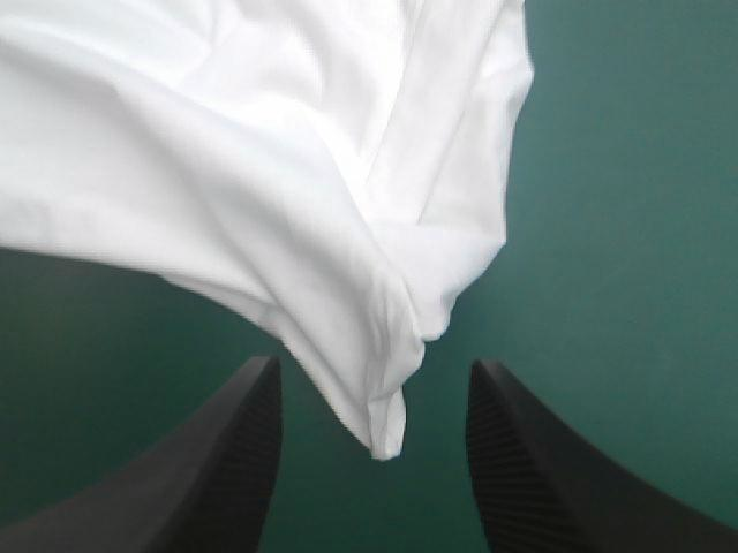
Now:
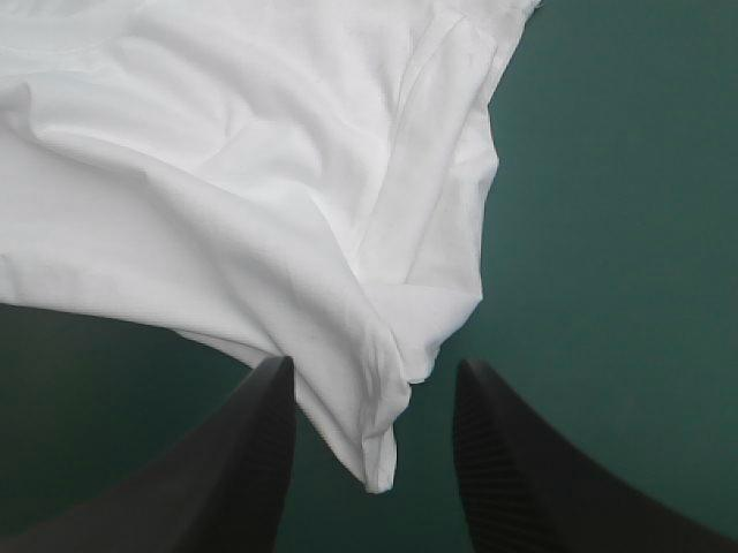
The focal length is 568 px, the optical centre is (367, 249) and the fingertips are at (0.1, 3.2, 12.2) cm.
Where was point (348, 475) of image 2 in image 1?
[352, 438]
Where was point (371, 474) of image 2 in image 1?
[378, 438]
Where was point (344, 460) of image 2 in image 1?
[347, 422]
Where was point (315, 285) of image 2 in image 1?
[315, 224]
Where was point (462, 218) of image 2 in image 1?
[488, 145]
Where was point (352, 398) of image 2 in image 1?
[357, 354]
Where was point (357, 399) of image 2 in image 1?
[363, 355]
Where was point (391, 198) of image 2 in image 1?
[404, 121]
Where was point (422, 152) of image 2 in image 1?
[443, 63]
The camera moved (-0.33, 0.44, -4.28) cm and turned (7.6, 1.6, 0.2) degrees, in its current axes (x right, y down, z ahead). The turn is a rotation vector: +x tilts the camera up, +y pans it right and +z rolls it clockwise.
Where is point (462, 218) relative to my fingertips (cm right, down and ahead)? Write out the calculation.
Same point in image 1: (488, 145)
Lens distortion: small
With the camera's turn undone = (488, 145) rotated by (-7.6, -1.6, -0.2) degrees = (470, 221)
Disparity in x = 470 − 462 = 8 px, too small to triangulate
Depth ≈ 31.4 cm
Right of the camera = (x − centre x) × depth ÷ focal length = (462 − 367) × 31.4 ÷ 568 = 5.3 cm
Down from the camera = (y − centre y) × depth ÷ focal length = (218 − 249) × 31.4 ÷ 568 = -1.7 cm
Offset = (right, down, depth) − fingertips = (5.3, -1.7, 31.4) − (0.1, 3.2, 12.2) = (5.2, -4.9, 19.2) cm
Between the fingers? no
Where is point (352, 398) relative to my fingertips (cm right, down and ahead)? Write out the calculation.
Same point in image 1: (357, 354)
Lens distortion: small
With the camera's turn undone = (357, 354) rotated by (-7.6, -1.6, -0.2) degrees = (341, 435)
Disparity in y = 435 − 398 = 37 px
Pixels from centre = 435 − 249 = 186 px
Depth = (focal length × move down − pixels from centre × move ahead) ÷ disparity = (568 × 0.44 − 186 × (-4.28)) ÷ 37 = (249.92 − (-796.08)) ÷ 37 = 1046 ÷ 37 = 28.3 cm
Right of the camera = (x − centre x) × depth ÷ focal length = (352 − 367) × 28.3 ÷ 568 = -0.7 cm
Down from the camera = (y − centre y) × depth ÷ focal length = (398 − 249) × 28.3 ÷ 568 = 7.4 cm
Offset = (right, down, depth) − fingertips = (-0.7, 7.4, 28.3) − (0.1, 3.2, 12.2) = (-0.8, 4.2, 16.1) cm
Between the fingers? no
